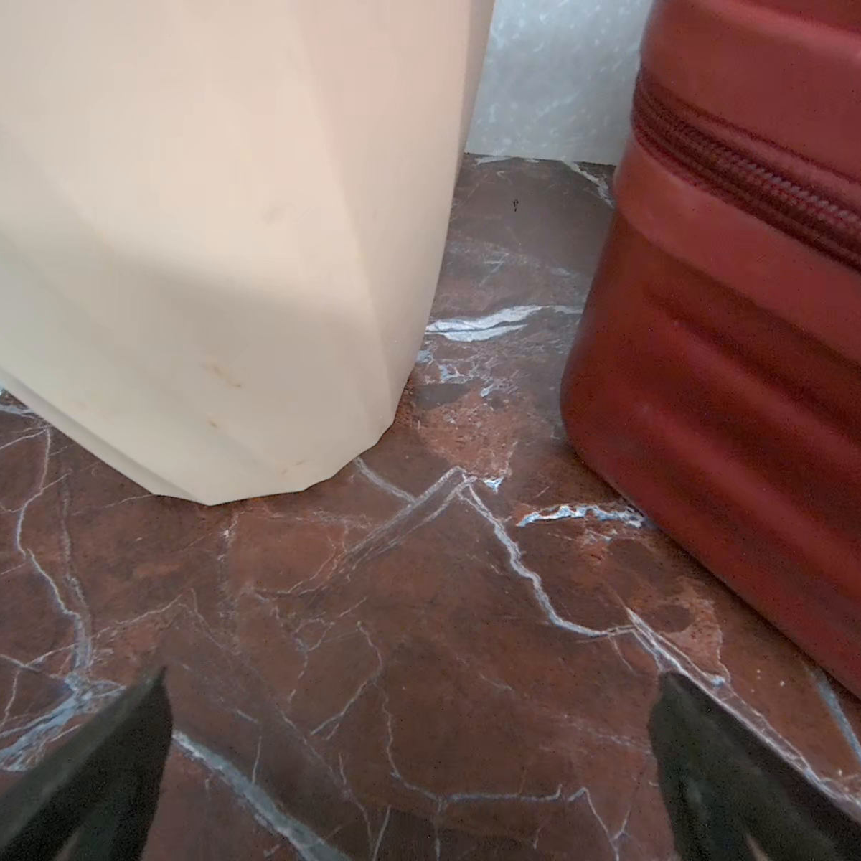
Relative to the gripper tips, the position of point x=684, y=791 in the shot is lower.
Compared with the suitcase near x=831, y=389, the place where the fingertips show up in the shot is lower.
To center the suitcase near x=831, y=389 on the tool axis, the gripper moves 9.3 cm to the right and 4.7 cm up.
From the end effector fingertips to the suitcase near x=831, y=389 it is 11.0 cm.
